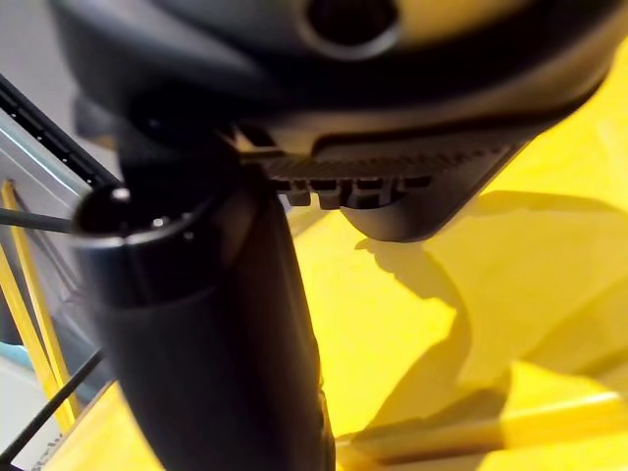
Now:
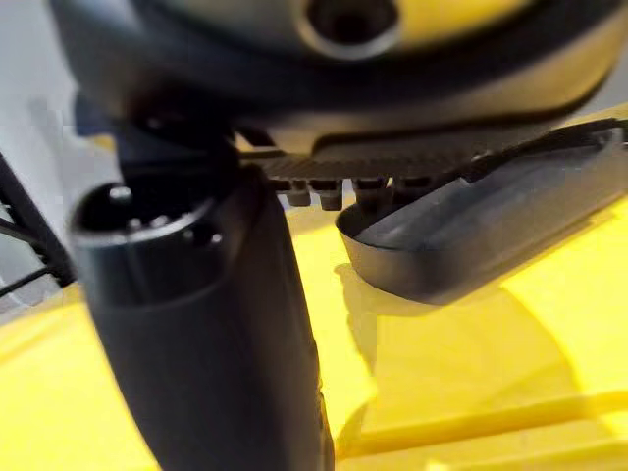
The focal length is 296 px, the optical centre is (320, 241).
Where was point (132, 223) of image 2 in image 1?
on the gripper
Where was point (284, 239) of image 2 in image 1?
on the gripper
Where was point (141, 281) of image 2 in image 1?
on the gripper
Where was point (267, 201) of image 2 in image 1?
on the gripper
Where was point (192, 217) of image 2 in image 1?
on the gripper
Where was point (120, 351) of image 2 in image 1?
on the gripper
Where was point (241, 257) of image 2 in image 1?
on the gripper
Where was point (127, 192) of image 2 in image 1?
on the gripper
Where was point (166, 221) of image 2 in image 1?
on the gripper
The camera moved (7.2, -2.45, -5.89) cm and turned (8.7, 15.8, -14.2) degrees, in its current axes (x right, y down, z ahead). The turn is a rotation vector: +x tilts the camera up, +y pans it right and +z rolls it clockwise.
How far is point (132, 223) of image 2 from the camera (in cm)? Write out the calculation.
In image 1: it moves with the camera, so can't triangulate
Estimated depth ≈ 4.5 cm
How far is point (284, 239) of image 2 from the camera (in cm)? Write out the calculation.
In image 1: it moves with the camera, so can't triangulate
Estimated depth ≈ 6.7 cm
